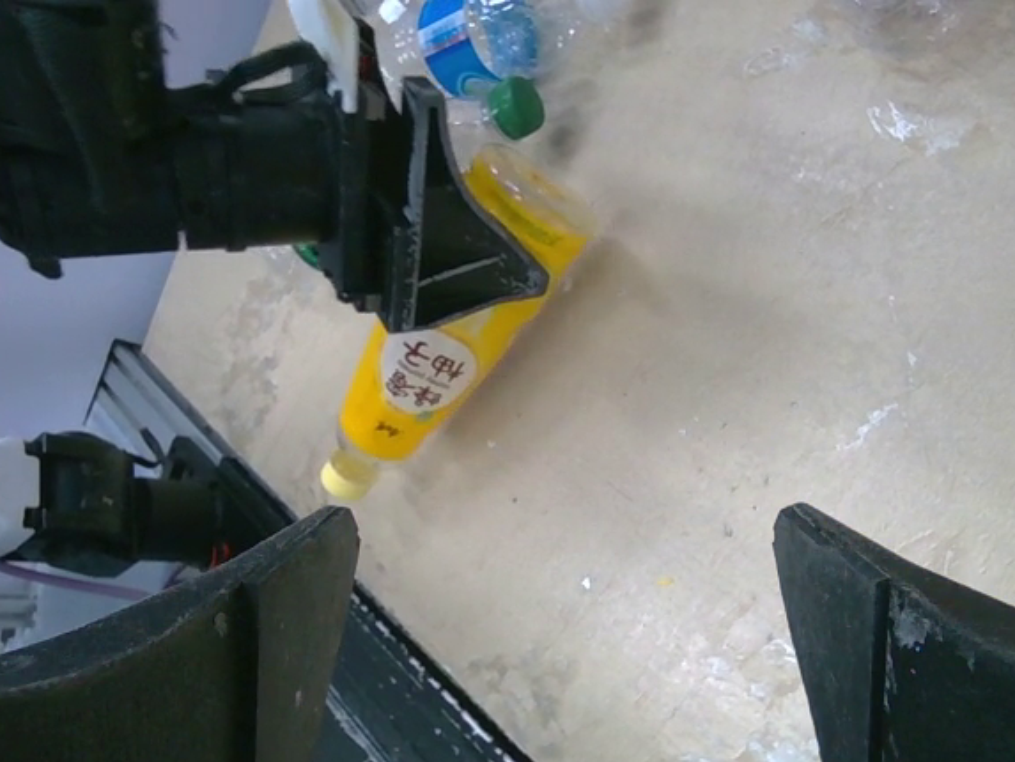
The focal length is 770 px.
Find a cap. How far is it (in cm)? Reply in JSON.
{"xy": [512, 101], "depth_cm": 41.8}
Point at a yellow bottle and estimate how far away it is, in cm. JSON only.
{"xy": [424, 367], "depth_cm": 39.0}
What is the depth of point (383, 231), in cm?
30.2
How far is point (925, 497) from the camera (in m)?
0.30
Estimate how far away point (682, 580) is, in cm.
36.5
